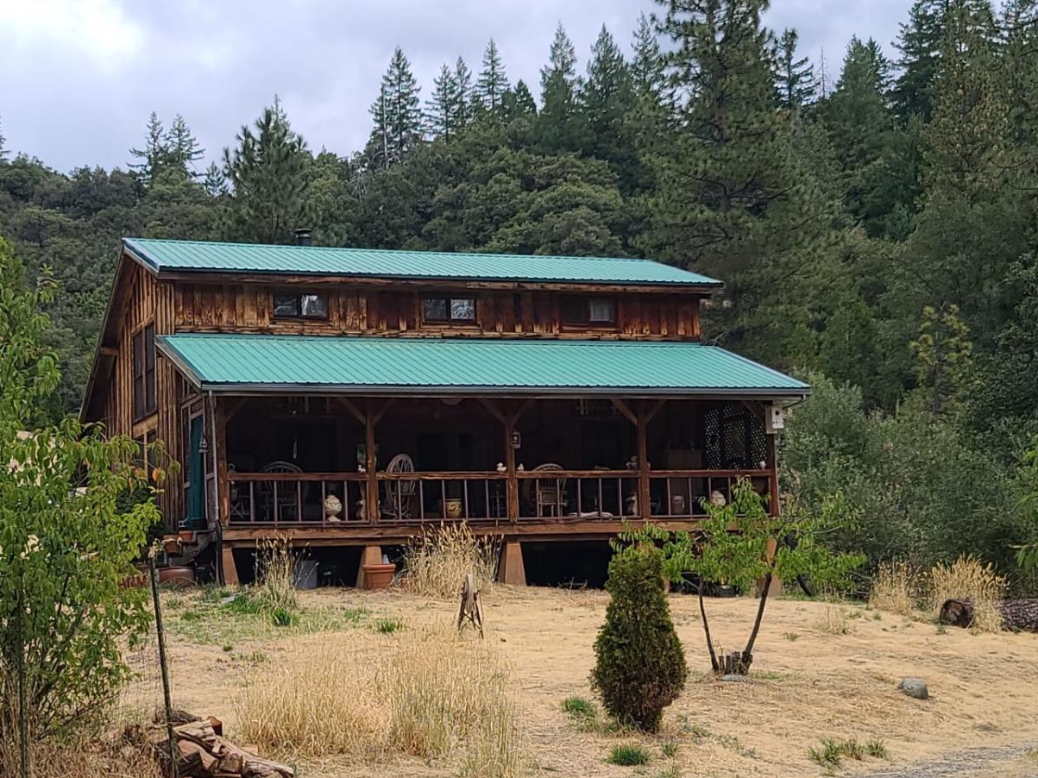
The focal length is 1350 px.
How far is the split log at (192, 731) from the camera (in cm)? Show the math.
Edge pixels: (173, 731), (215, 731)
Physical span ≈ 29.8 cm
Span in pixels = 215 − 173 = 42 px
Distance = focal length × physical span ÷ span in pixels = 1350 × 29.8 ÷ 42 = 957.9 cm
